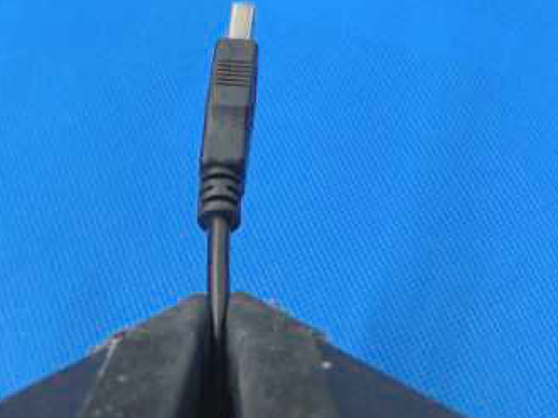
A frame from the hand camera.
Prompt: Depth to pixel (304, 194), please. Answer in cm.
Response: 25.7 centimetres

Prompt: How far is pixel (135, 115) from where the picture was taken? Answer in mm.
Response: 268 millimetres

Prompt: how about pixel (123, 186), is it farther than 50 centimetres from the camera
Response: no

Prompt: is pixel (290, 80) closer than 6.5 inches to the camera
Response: no

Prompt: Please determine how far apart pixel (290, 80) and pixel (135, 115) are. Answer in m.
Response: 0.040 metres

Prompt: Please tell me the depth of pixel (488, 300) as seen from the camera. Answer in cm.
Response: 24.4 centimetres

